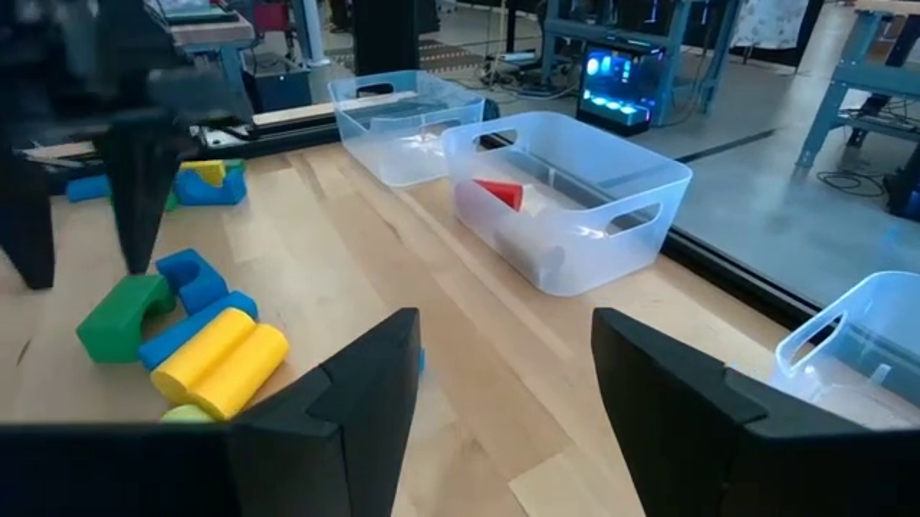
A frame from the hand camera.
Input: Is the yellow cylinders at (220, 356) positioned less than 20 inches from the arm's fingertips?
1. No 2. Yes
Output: 2
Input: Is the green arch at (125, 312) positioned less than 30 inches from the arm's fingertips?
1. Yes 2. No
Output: 1
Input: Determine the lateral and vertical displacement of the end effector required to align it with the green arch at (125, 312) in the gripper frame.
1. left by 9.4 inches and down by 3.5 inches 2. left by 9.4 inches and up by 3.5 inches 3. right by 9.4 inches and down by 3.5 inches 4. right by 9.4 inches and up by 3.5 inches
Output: 1
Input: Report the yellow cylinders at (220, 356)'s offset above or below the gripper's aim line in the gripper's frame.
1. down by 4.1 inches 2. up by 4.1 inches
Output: 1
